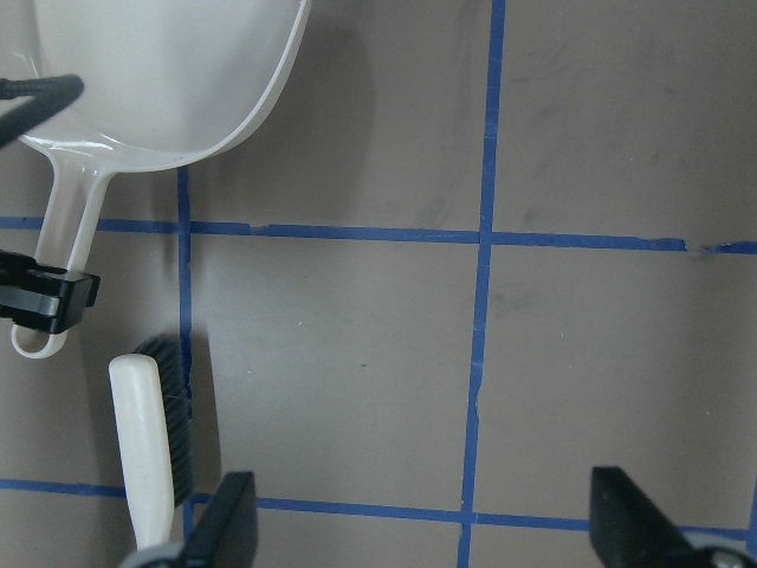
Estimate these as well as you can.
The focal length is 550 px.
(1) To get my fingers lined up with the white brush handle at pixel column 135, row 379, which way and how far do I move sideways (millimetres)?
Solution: About 198 millimetres left, I think.
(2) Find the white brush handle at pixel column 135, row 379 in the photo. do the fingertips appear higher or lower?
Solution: The fingertips are lower in the photo.
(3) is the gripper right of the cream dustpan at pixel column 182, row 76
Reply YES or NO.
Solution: YES
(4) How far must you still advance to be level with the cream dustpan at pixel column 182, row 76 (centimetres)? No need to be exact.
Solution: Around 29 centimetres to go.
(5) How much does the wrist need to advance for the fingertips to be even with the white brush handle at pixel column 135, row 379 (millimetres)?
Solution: Close to 250 millimetres.
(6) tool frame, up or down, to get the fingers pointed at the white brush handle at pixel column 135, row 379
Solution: Go down.
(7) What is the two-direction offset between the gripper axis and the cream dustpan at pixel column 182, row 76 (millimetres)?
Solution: It's 169 millimetres left and 196 millimetres up in the gripper's frame.
